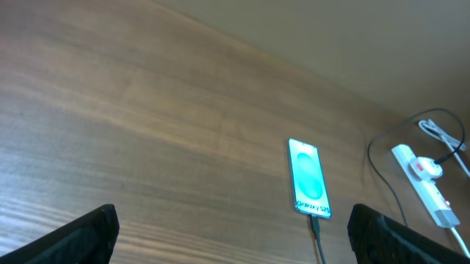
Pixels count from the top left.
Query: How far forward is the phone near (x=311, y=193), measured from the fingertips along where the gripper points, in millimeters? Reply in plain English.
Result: The along-axis distance from the fingertips to the phone near (x=311, y=193) works out to 245 mm.
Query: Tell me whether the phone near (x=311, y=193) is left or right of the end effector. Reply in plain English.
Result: Relative to the gripper, the phone near (x=311, y=193) is on the right.
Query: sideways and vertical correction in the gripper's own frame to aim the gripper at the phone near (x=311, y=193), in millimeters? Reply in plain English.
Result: The alignment correction needed for the phone near (x=311, y=193) in the end effector's frame is 127 mm to the right and 198 mm down.
